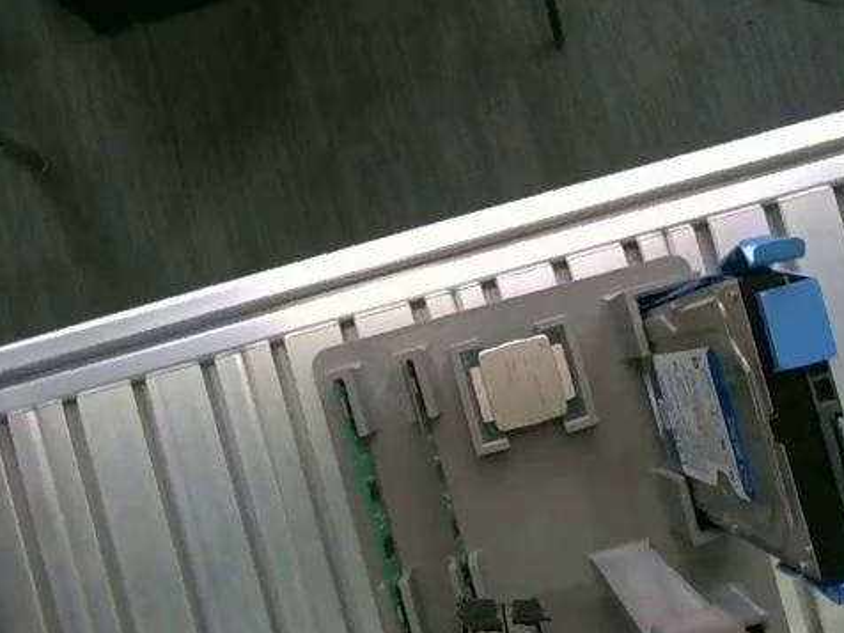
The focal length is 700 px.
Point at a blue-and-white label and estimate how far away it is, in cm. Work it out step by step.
Position in the image: (694, 398)
Edges: (681, 351), (713, 484)
Apparent span = √((713 - 681)² + (484 - 351)²) = 137 px
True span ≈ 5.9 cm
Distance from the camera = focal length × true span / apparent span = 700 × 5.9 / 137 = 30.1 cm
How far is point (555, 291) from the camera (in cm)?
37.4
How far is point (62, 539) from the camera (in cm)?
37.8
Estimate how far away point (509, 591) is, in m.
0.366
